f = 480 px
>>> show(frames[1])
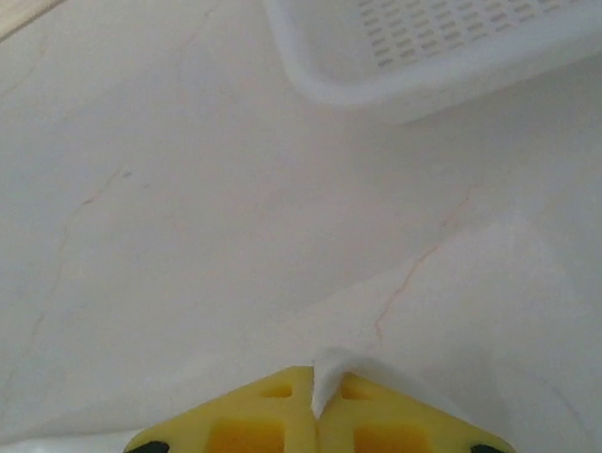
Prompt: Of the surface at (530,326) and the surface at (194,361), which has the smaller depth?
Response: the surface at (530,326)

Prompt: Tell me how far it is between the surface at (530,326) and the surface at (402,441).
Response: 22.0 cm

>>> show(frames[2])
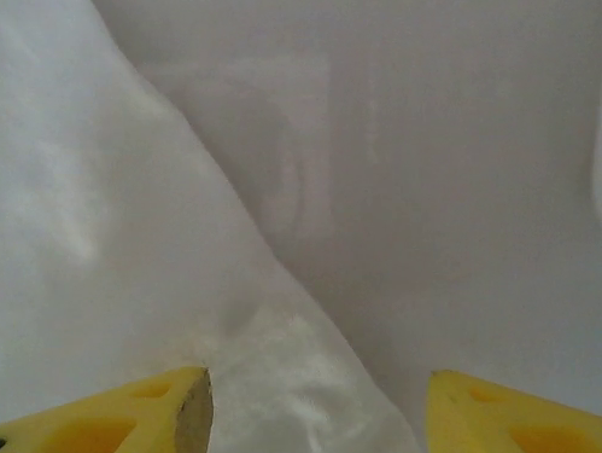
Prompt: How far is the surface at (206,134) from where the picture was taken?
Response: 9.8 cm

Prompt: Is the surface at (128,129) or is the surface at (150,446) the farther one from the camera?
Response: the surface at (128,129)

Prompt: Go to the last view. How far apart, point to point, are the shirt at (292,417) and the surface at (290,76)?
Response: 7.7 cm

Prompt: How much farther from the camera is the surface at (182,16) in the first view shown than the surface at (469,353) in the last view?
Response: 29.3 cm

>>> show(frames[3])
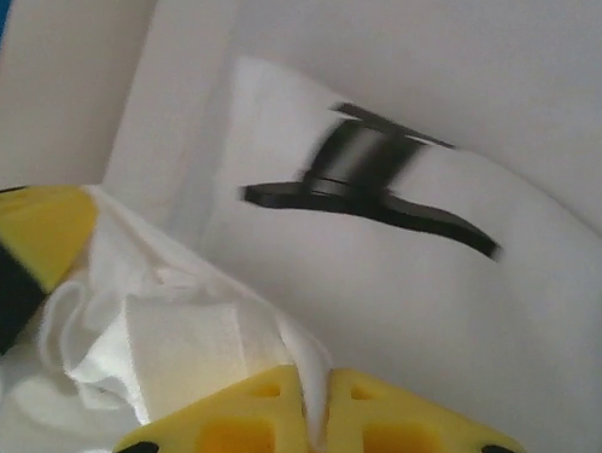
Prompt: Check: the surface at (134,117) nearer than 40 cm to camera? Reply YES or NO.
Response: NO

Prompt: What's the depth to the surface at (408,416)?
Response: 7.2 cm

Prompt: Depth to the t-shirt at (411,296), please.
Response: 17.9 cm

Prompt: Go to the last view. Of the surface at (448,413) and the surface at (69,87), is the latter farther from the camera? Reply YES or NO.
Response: YES

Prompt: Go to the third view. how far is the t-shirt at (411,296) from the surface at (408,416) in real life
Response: 11.0 cm

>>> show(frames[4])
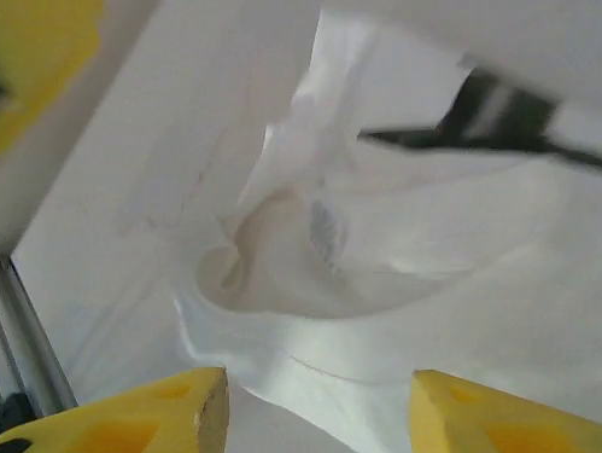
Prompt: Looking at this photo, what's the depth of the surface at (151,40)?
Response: 45.2 cm

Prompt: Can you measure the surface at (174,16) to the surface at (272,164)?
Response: 23.5 cm

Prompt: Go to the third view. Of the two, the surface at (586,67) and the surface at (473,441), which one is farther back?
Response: the surface at (586,67)

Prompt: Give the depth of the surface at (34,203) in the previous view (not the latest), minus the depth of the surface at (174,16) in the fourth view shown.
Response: -25.5 cm

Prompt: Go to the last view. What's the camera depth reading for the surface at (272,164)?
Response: 29.7 cm

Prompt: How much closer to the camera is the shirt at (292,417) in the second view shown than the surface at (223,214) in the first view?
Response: 23.1 cm

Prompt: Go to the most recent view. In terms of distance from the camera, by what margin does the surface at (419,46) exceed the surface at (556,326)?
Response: 8.0 cm

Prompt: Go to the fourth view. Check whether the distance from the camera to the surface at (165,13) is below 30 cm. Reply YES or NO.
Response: NO

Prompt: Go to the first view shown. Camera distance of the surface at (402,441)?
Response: 7.2 cm

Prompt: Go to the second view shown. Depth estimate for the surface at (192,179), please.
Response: 9.9 cm

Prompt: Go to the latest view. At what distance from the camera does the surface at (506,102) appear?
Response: 22.4 cm

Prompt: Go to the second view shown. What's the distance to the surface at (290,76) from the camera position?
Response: 9.9 cm

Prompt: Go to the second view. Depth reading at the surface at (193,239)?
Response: 10.1 cm

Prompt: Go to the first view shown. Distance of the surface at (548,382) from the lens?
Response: 25.0 cm

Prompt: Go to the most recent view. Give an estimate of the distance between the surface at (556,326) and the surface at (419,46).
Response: 16.8 cm

